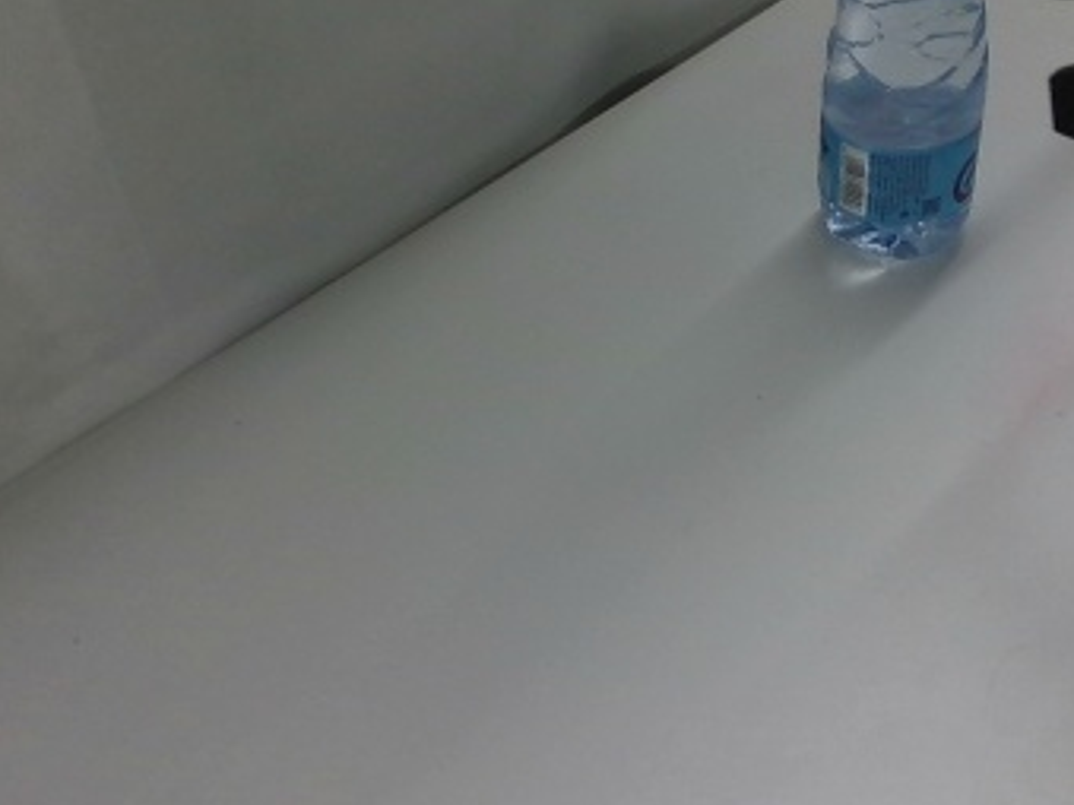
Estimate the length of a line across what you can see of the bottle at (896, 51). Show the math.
Actual size ≈ 6.0 cm
Edges: (827, 43), (987, 63)
Apparent size = √((987 − 827)² + (63 − 43)²) = 161 px
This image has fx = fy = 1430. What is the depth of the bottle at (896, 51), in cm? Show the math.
Distance = focal length × actual size ÷ apparent size = 1430 × 6.0 ÷ 161 = 53.3 cm
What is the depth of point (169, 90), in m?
0.49
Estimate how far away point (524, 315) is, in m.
0.59
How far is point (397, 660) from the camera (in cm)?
49.0
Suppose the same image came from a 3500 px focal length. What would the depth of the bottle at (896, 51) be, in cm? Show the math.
Distance = focal length × actual size ÷ apparent size = 3500 × 6.0 ÷ 161 = 130.4 cm
